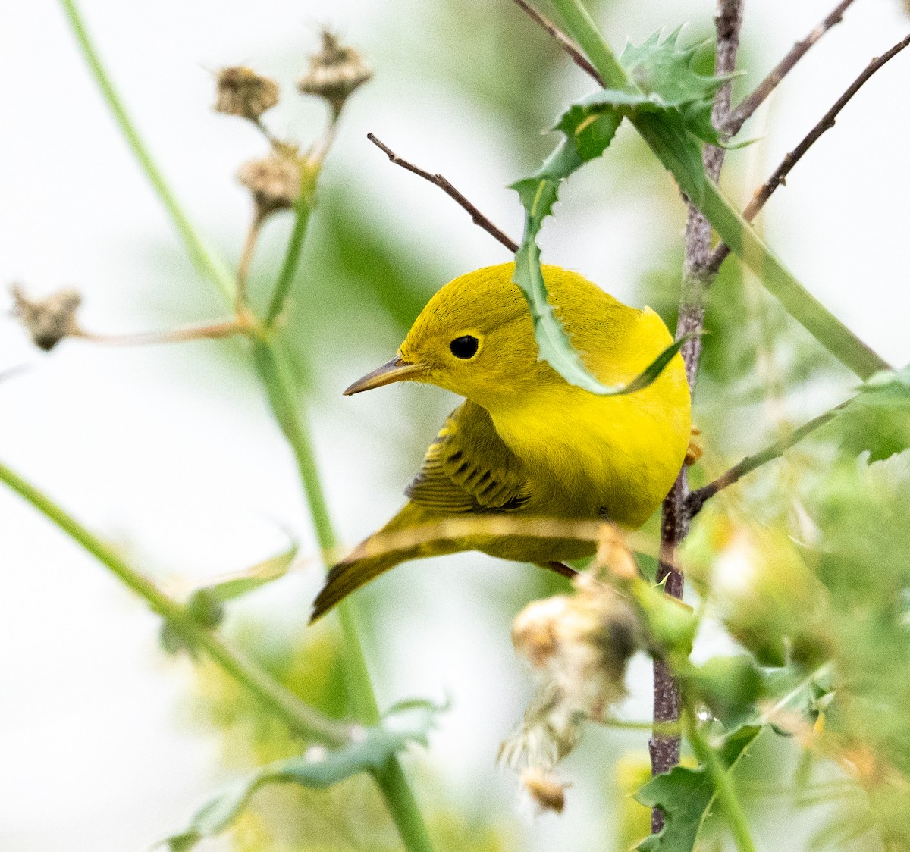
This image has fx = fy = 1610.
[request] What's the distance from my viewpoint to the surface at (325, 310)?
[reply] 48.5 centimetres
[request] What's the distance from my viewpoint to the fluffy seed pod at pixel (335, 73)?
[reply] 32.4 centimetres
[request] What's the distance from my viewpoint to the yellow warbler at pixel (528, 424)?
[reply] 35.6 centimetres
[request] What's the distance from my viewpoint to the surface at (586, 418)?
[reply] 34.0 centimetres
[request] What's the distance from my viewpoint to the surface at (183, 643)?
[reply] 31.0 centimetres
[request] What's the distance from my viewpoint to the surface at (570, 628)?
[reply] 19.7 centimetres
